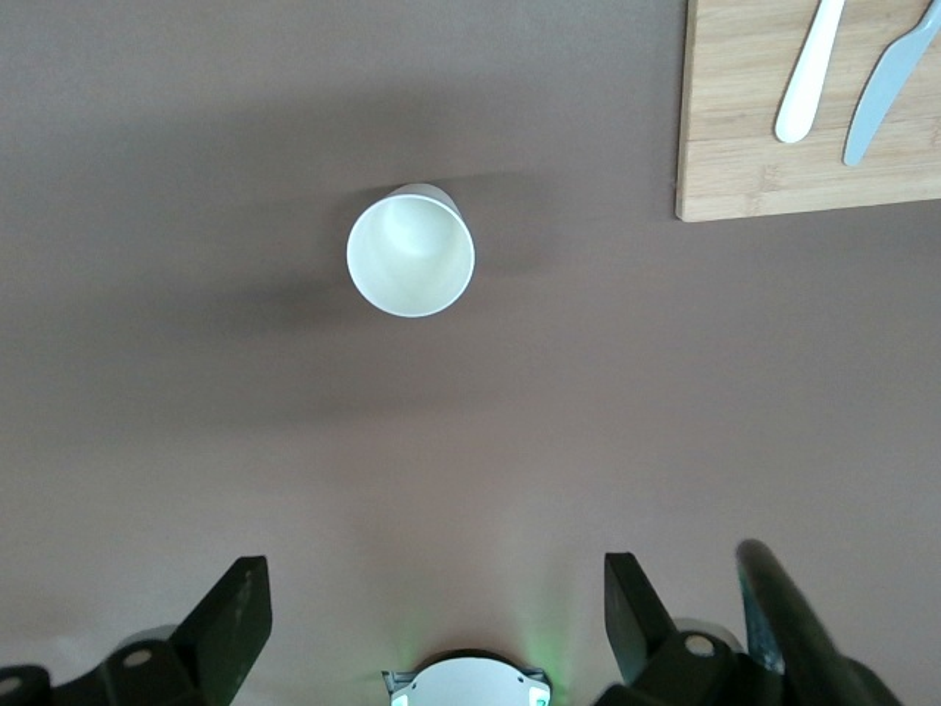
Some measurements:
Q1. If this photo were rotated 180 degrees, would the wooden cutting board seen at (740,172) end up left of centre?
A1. yes

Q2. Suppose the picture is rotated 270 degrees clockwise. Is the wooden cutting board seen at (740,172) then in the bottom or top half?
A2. top

